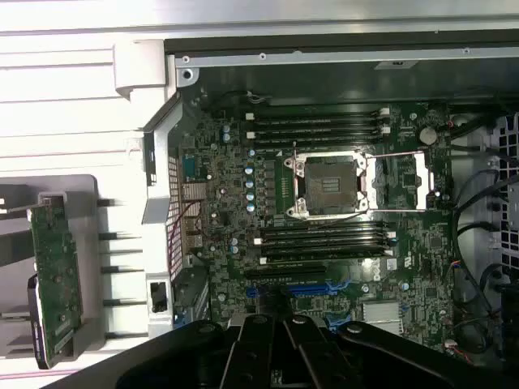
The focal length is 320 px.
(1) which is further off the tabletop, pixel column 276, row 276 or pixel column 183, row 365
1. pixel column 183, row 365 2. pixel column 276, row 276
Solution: 1
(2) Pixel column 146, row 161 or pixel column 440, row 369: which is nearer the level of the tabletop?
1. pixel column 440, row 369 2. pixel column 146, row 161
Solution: 2
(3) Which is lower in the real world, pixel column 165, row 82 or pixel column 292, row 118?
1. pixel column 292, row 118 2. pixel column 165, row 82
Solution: 1
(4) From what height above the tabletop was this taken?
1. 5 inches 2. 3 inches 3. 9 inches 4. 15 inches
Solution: 4
